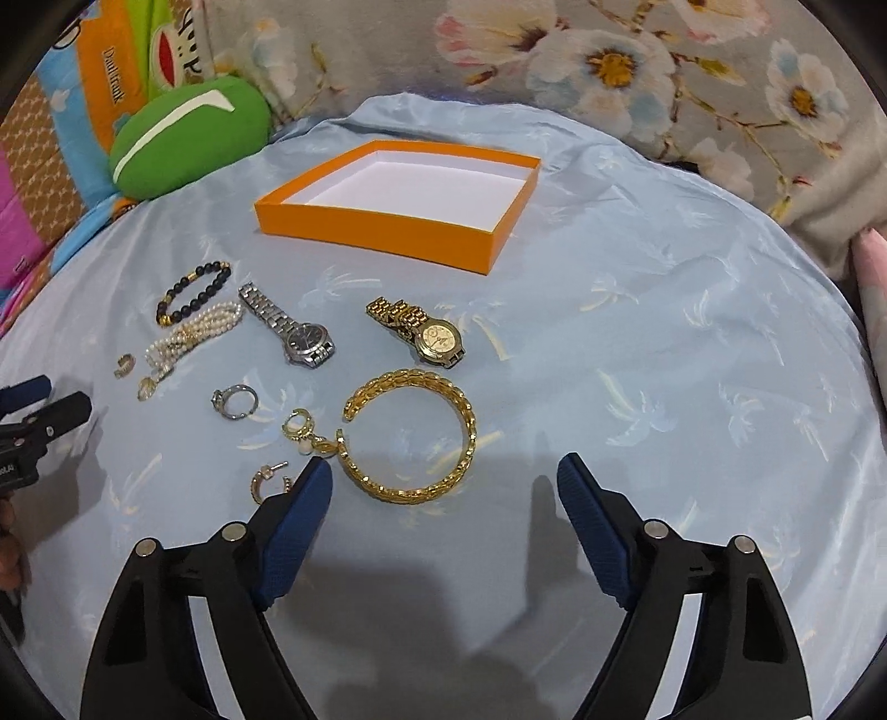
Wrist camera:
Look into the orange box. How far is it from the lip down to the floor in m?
0.028 metres

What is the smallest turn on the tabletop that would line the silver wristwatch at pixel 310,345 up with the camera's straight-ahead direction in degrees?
56°

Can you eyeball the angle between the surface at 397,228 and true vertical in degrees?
0°

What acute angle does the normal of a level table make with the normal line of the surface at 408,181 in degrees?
2°

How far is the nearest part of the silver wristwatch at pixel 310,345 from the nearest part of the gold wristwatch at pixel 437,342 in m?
0.026 metres

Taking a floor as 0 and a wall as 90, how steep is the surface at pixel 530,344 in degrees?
0°

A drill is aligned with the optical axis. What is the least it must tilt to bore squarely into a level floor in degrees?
41°

